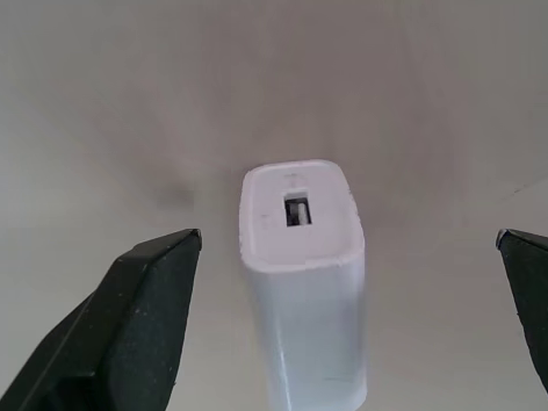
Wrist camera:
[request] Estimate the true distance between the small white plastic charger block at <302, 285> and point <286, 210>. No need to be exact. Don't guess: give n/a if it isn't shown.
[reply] About 2cm.
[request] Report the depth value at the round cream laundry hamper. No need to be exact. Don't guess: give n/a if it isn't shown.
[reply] n/a
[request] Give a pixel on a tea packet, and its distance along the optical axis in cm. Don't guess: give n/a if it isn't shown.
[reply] n/a
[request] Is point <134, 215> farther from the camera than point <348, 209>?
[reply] yes
